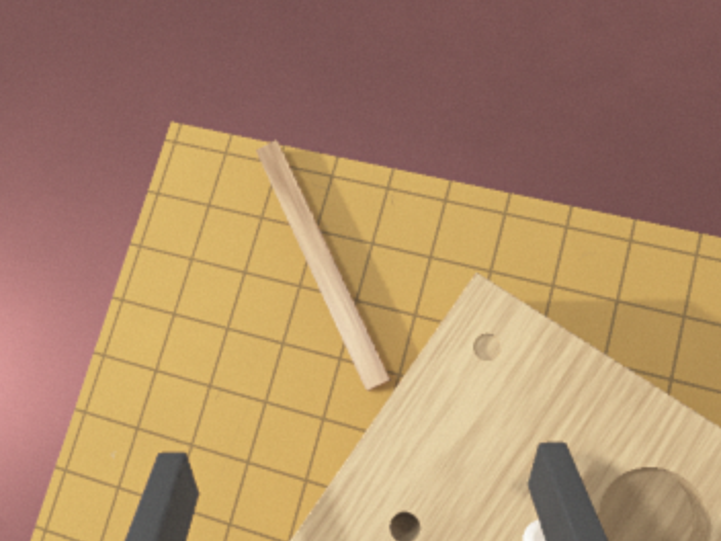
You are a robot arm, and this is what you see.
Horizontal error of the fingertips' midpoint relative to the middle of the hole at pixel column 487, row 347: 2.2in
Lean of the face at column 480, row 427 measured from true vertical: 90°
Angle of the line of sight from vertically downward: 16°
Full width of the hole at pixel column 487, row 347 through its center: 0.4in
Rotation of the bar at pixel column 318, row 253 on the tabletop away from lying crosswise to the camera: 65°
